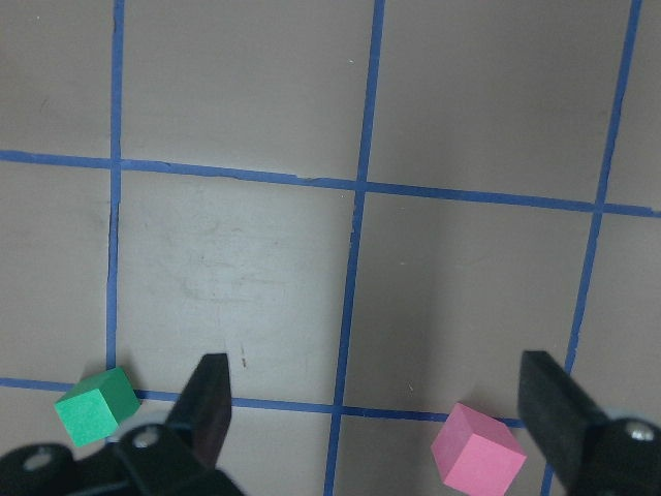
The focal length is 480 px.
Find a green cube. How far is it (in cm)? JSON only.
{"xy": [101, 400], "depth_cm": 44.9}
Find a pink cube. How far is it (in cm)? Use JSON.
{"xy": [478, 455], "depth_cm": 46.1}
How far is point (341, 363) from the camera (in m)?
0.499
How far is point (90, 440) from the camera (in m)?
0.454
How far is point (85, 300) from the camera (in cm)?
48.0
